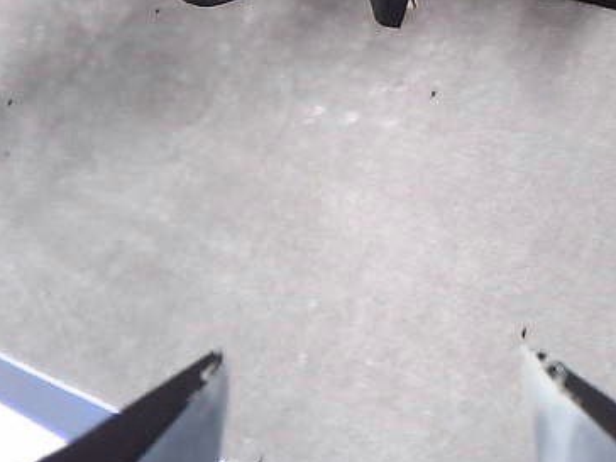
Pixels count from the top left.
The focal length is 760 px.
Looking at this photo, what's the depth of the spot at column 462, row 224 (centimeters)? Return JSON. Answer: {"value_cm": 44.5}
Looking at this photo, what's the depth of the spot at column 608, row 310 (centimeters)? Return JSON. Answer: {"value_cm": 40.5}
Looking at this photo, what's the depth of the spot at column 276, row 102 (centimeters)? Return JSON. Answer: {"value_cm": 51.0}
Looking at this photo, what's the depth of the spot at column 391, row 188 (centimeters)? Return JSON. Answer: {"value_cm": 46.6}
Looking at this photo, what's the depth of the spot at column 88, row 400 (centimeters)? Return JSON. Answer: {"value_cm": 46.8}
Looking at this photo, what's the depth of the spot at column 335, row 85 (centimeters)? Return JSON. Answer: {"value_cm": 50.3}
